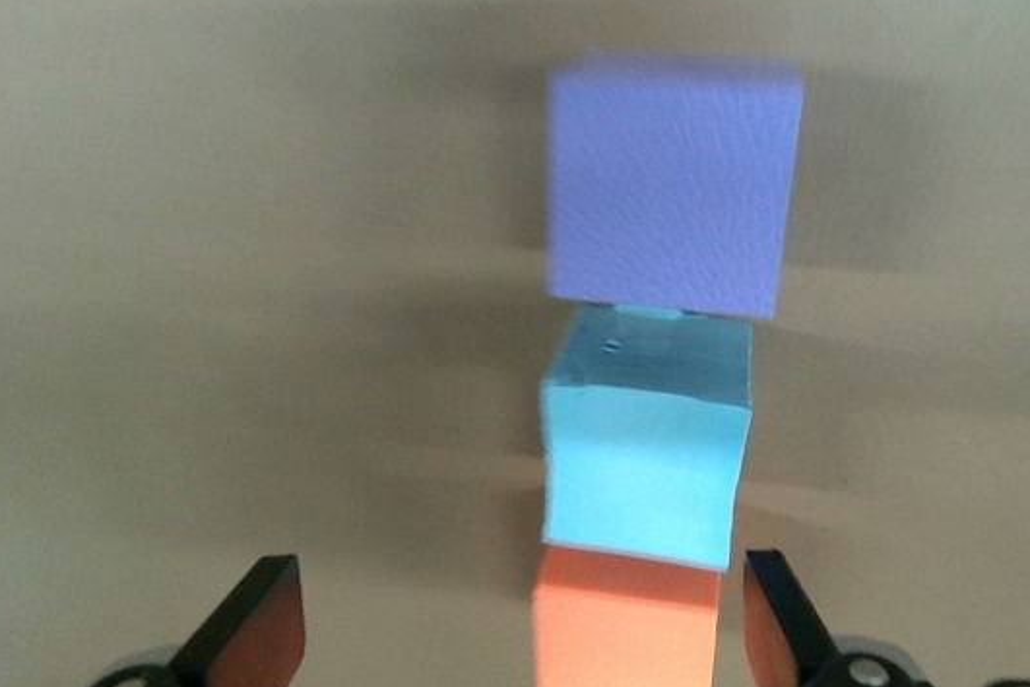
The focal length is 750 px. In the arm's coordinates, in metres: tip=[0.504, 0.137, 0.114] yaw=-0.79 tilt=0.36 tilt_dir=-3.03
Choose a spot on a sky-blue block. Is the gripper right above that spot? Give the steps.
Sky-blue block: at (648, 385)
Spot straight below the gripper: (577, 427)
Offset right in the image ~ 0.020 m
Offset up in the image ~ 0.014 m
Image right, in the arm's axes = (cos(yaw), sin(yaw)) = (cos(-0.79), sin(-0.79)) = (0.704, -0.710)
Image up, in the arm's axes = (-sin(yaw), cos(yaw)) = (0.710, 0.704)
Move = offset right * image right + offset up * image up = 0.020 * (0.704, -0.710) + 0.014 * (0.710, 0.704) = (0.024, -0.004) m
New position = tip + move = (0.504, 0.137) + (0.024, -0.004) = (0.528, 0.133) m
Distance to move = sqrt(0.024**2 + (-0.004)**2) = 0.024 m
Lined up (within 0.02 m)? 0.024 >= 0.02, so no
